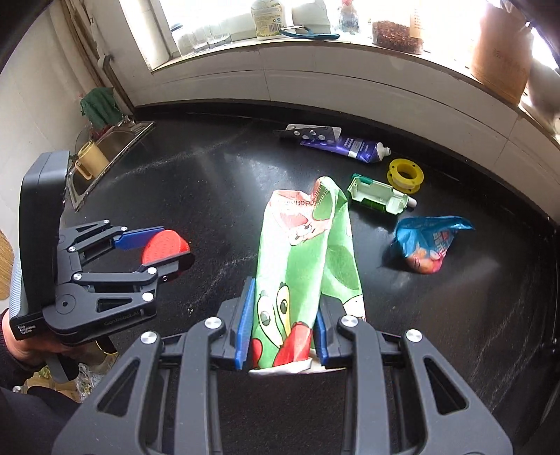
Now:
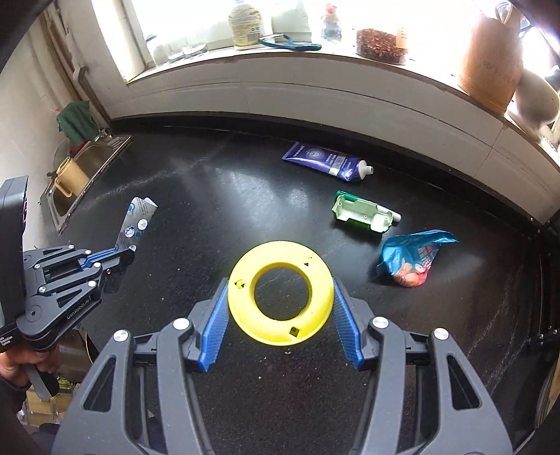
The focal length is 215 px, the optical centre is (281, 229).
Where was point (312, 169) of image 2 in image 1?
[330, 152]
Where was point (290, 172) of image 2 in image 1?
[308, 155]
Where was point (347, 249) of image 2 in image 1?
[360, 230]
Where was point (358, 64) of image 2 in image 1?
[374, 52]
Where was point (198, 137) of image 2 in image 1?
[220, 123]
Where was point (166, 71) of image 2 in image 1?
[190, 59]
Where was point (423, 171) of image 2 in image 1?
[440, 161]
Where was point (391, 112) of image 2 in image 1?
[408, 100]
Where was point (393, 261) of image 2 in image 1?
[407, 242]
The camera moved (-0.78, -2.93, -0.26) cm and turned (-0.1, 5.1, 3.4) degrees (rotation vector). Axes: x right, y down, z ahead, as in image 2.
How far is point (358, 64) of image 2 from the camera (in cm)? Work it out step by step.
Match in image 1: (374, 52)
Lens distortion: too large to triangulate
Depth by eye ≈ 21.5 cm
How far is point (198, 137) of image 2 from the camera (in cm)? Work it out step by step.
Match in image 1: (220, 123)
Lens distortion: too large to triangulate
Depth by eye ≈ 44.0 cm
